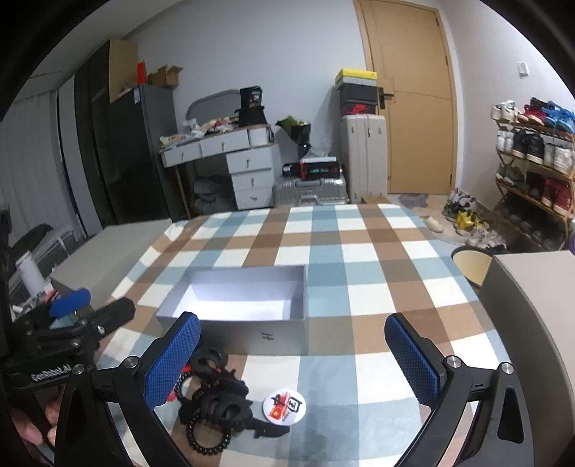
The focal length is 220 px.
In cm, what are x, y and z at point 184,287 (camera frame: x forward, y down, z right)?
(29.7, 5.6, -16.2)

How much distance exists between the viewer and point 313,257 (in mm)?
408

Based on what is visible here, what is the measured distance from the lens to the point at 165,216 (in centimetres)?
176.0

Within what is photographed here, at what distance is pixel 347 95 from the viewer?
122.9 cm

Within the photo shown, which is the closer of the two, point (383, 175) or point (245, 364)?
point (245, 364)

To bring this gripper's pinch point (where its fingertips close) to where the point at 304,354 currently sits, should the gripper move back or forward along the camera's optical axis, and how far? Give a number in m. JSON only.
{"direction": "forward", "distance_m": 0.105}

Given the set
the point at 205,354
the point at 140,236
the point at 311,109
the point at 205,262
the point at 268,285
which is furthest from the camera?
the point at 311,109

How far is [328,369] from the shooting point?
0.22 metres

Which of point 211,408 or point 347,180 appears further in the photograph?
point 347,180

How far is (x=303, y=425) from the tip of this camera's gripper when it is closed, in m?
0.14

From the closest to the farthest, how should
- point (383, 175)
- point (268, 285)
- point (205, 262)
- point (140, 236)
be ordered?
point (268, 285), point (205, 262), point (140, 236), point (383, 175)

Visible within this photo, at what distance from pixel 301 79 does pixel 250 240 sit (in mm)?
1735

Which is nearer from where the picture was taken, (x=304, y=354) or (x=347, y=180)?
(x=304, y=354)

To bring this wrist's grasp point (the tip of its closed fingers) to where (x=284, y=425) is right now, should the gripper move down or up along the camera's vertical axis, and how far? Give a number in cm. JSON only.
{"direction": "down", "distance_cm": 12.9}

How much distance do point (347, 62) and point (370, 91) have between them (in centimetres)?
51.6

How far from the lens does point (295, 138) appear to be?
160.7 cm

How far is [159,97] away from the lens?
1.38 m

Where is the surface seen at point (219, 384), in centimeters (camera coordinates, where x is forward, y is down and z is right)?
(18.0, 13.3, -7.3)

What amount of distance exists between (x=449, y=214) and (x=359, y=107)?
3.349 ft

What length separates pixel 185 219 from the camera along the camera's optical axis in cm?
193.7

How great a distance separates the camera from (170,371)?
0.232 ft

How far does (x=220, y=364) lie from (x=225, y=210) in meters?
1.72

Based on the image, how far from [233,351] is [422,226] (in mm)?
475

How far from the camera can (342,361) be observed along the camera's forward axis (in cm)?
22.2

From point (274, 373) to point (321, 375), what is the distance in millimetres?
52

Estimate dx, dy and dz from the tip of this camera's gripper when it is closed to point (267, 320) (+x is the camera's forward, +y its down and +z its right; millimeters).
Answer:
(79, 33, -27)

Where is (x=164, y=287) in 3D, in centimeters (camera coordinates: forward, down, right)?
(37.3, 7.3, -25.1)
